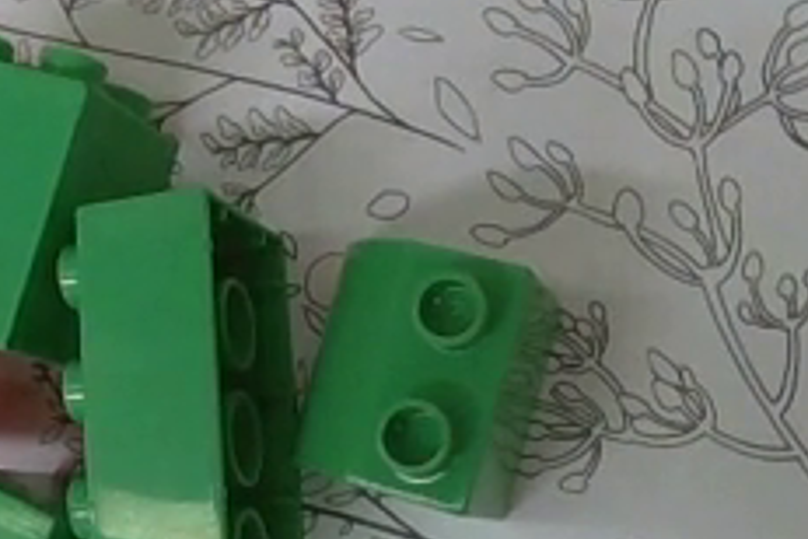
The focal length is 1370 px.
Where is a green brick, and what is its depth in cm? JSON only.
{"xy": [442, 334], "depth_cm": 16.8}
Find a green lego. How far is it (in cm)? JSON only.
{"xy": [183, 502], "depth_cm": 17.2}
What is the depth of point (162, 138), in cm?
21.0
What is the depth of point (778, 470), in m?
0.181
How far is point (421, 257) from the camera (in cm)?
17.1
